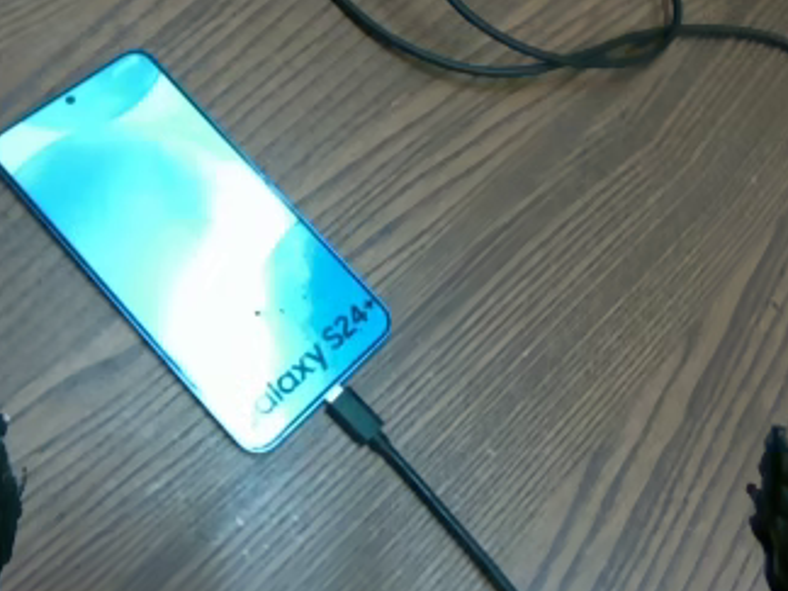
[INFO] width of the phone at x=241, y=297 in scene (inches): 2.9
[INFO] the phone at x=241, y=297 length estimate (inches): 6.1
[INFO] camera depth of the phone at x=241, y=297 (inches): 11.8
